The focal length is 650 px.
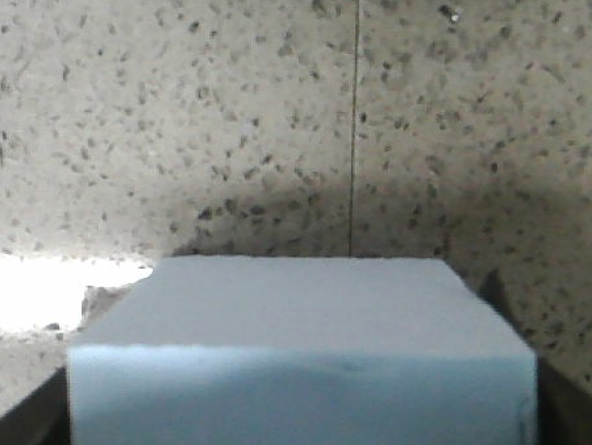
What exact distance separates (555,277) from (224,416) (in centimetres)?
9.0

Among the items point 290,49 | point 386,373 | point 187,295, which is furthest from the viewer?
point 290,49

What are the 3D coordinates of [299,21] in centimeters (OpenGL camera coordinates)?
(0.1, 4.2, -13.4)

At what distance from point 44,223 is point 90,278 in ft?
0.05

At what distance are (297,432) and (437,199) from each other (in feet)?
0.24

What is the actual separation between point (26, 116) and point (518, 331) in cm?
11.5

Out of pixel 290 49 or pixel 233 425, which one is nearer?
pixel 233 425

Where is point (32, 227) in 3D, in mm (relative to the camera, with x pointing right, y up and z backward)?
(-57, -1, -139)

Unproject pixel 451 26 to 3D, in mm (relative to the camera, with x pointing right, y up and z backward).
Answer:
(33, 41, -135)

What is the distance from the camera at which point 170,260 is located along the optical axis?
13.1 centimetres

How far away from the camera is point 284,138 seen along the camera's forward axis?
0.451 feet

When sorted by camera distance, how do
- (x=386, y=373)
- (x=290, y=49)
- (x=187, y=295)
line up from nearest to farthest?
(x=386, y=373) < (x=187, y=295) < (x=290, y=49)

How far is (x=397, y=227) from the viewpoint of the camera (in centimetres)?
14.0

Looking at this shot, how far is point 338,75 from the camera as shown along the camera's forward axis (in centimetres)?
13.6

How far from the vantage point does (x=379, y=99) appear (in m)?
0.14

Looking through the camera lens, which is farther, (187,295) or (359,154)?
(359,154)

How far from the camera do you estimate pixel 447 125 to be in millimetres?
137

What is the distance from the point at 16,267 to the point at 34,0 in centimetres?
5.7

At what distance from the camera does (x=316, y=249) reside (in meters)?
0.14

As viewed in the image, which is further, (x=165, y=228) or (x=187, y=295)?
(x=165, y=228)

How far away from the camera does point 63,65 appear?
135mm

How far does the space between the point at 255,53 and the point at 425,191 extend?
47mm

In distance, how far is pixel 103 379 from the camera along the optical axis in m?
0.08
